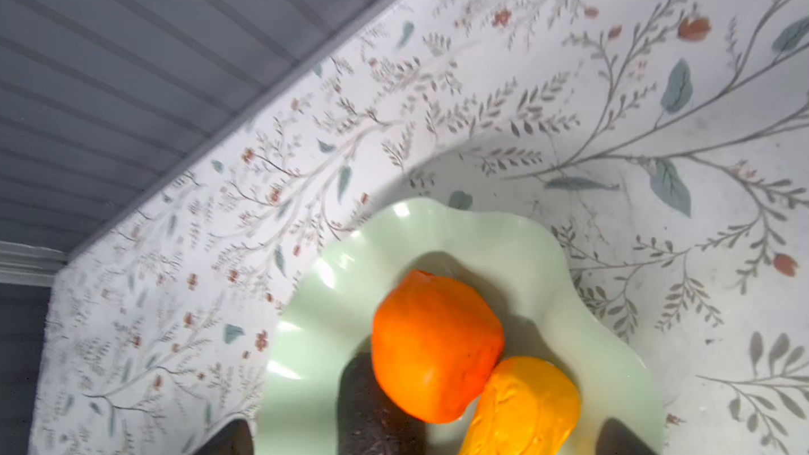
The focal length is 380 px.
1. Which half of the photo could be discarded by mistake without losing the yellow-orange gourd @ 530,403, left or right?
left
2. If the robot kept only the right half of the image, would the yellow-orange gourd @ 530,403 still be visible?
yes
